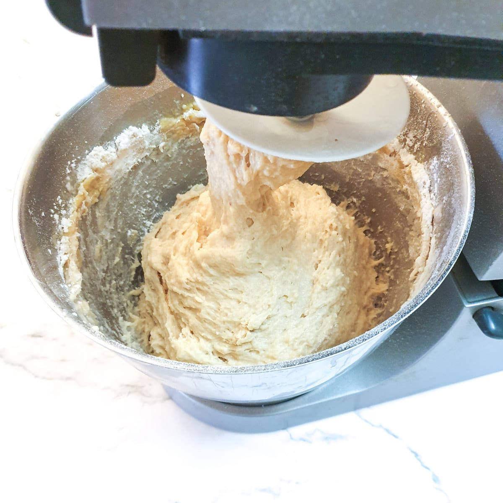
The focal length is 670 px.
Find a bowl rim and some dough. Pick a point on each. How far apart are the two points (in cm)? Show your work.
Bowl rim: at (248, 367), depth ≈ 29.7 cm
Dough: at (254, 265), depth ≈ 40.2 cm
Gap in the image plane ≈ 4.3 cm
Depth gap = 40.2 - 29.7 = 10.5 cm
Total distance = √(gap in the image plane² + depth gap²) = √(4.3² + 10.5²) = 11.3 cm
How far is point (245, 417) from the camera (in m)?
0.394
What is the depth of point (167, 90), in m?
0.404
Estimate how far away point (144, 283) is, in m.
0.447
